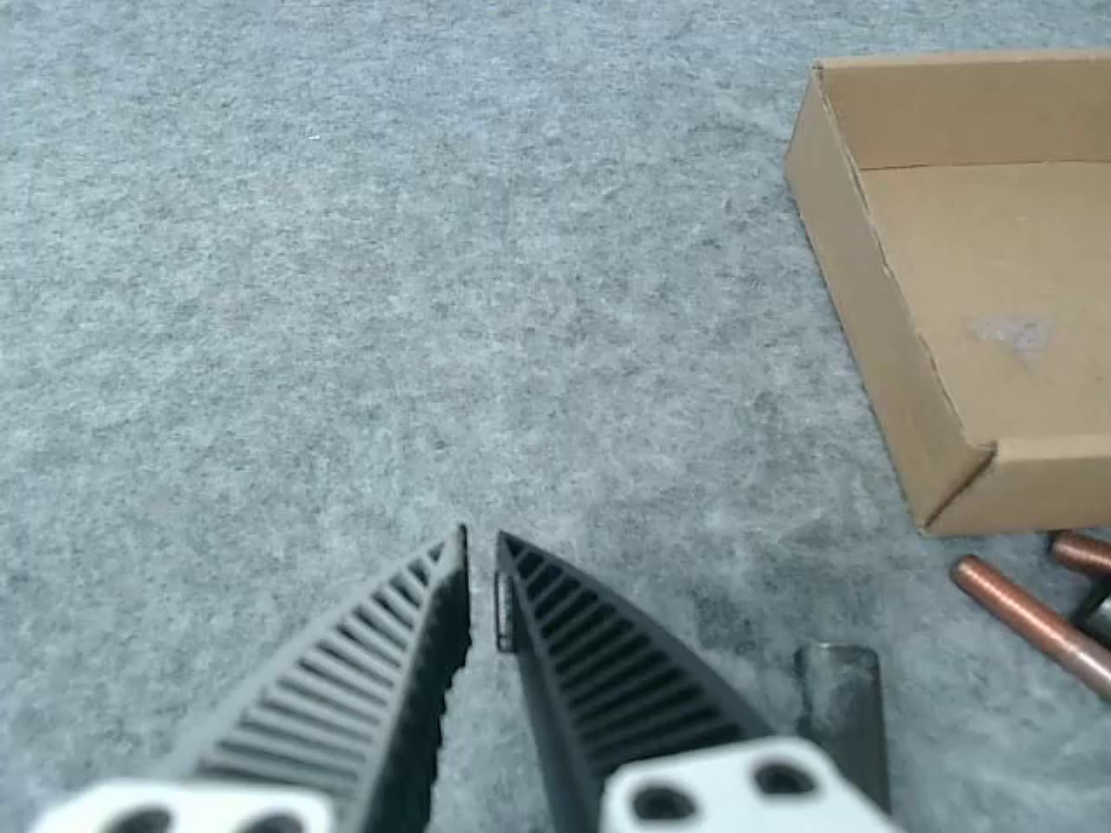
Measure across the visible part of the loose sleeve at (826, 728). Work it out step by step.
Actual size ≈ 1.9 cm
Edges: (794, 731), (884, 725)
Size in the image = √((884 − 794)² + (731 − 725)²) = 90 px
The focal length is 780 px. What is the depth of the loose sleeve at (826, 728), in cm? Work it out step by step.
Depth = focal length × actual size ÷ size in the image = 780 × 1.9 ÷ 90 = 16.5 cm
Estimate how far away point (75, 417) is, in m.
0.216
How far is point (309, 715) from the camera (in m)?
0.085
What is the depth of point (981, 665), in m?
0.185
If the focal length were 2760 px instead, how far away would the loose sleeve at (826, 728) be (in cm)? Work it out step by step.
Depth = focal length × actual size ÷ size in the image = 2760 × 1.9 ÷ 90 = 58.3 cm
